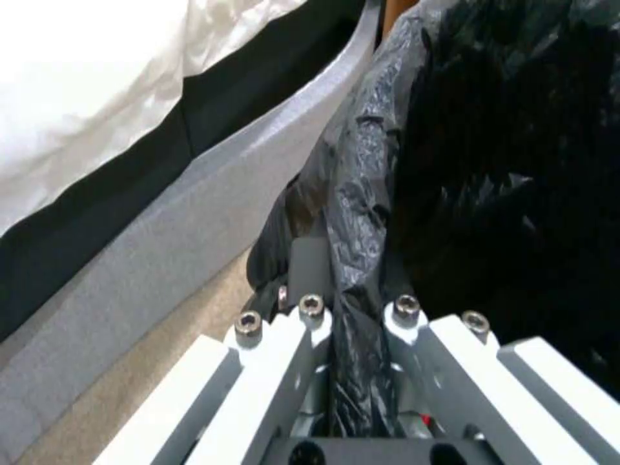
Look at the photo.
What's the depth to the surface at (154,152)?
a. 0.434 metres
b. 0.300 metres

a

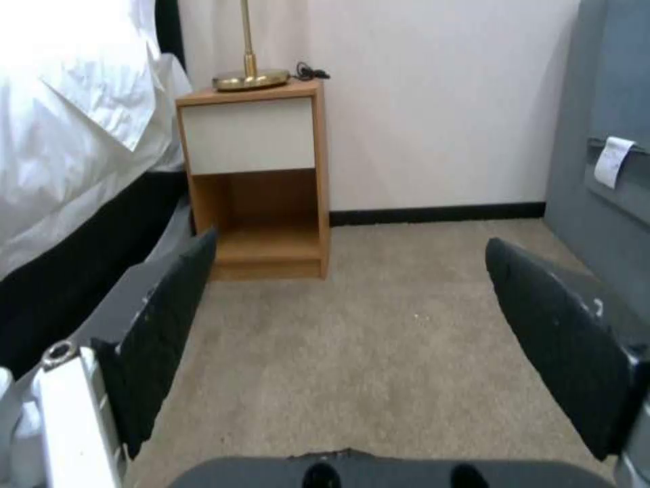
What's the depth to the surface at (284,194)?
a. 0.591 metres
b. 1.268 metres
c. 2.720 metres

b

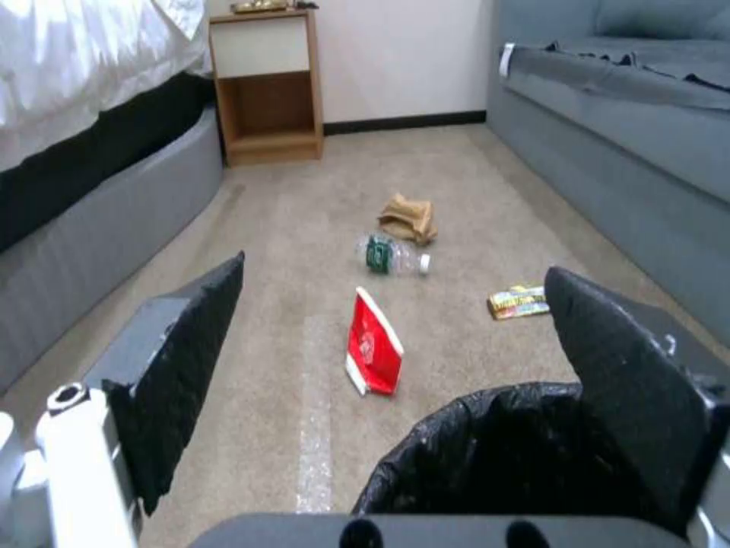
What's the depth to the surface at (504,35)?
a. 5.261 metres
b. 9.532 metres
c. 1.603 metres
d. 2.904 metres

c

